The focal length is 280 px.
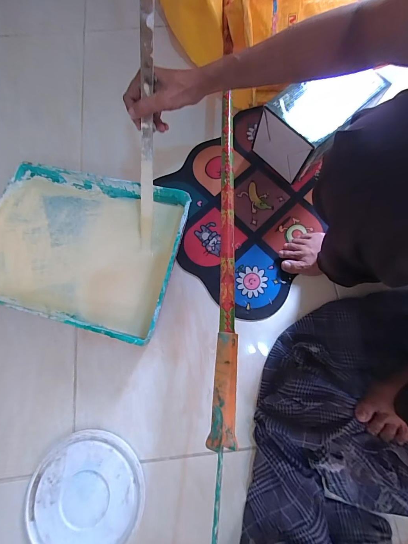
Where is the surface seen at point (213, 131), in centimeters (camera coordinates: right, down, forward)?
(2.5, -36.0, 68.0)

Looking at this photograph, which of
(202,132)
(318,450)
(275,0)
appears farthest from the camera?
(202,132)

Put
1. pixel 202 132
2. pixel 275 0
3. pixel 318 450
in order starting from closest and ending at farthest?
pixel 318 450
pixel 275 0
pixel 202 132

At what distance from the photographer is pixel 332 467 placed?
422 millimetres

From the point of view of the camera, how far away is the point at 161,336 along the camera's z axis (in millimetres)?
518

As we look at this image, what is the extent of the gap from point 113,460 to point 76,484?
63mm

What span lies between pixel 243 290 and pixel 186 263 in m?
0.122

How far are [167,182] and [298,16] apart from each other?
0.405 meters

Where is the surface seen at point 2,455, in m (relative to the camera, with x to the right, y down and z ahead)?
(-0.327, 0.292, 0.468)

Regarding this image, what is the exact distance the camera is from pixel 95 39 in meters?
0.700

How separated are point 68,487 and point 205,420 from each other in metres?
0.233

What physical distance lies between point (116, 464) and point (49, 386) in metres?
0.170

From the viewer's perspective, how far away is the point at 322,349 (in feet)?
1.625

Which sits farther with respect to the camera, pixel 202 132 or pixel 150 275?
pixel 202 132

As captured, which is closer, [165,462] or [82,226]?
[165,462]

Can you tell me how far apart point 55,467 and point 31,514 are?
68mm

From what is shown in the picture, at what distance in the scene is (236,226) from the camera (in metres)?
0.571

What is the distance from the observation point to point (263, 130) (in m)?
0.544

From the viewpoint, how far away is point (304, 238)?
55.7 centimetres

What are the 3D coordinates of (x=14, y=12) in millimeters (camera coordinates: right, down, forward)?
(-511, -706, 694)

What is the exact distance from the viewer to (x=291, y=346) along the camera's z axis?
0.502 metres

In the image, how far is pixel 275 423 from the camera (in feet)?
1.454

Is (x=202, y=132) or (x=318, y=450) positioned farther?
(x=202, y=132)
